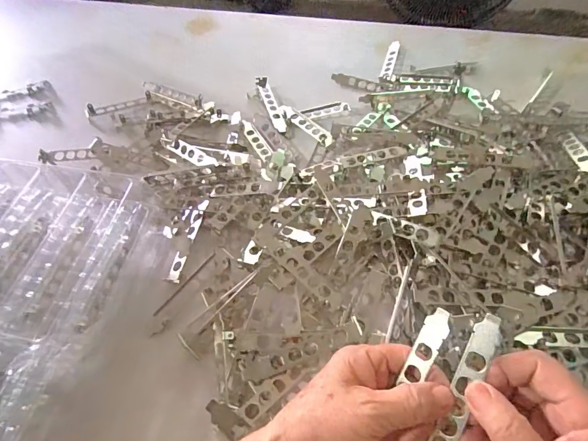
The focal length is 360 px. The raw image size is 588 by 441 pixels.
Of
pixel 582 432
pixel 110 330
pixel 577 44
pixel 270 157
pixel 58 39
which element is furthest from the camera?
pixel 58 39

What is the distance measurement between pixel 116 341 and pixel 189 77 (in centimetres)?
47.6

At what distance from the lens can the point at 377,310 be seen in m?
0.388

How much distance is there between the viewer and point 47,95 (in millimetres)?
625

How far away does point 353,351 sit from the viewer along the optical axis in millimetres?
277

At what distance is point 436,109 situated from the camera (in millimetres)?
521

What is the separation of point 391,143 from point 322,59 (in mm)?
259

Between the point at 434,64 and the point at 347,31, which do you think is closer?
the point at 434,64

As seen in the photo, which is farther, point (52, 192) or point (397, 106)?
point (397, 106)

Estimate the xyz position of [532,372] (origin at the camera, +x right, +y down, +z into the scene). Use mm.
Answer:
(159, 101, 239)

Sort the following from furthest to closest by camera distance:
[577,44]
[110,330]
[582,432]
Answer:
[577,44]
[110,330]
[582,432]

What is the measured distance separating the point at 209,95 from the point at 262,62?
0.458 feet

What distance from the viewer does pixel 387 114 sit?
0.553 metres

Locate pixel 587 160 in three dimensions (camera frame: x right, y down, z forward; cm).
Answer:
(37.3, -7.6, 45.6)

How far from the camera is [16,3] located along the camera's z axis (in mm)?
843

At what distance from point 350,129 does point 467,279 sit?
0.856 feet

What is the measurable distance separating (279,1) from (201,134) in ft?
7.717

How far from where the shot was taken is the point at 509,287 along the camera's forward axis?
37.8cm

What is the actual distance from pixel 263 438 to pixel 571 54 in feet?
2.590

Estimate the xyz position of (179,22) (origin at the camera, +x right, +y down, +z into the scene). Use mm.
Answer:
(-252, -435, 789)

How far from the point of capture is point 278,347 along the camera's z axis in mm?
351

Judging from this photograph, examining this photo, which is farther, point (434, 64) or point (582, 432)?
point (434, 64)

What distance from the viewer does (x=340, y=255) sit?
16.09 inches
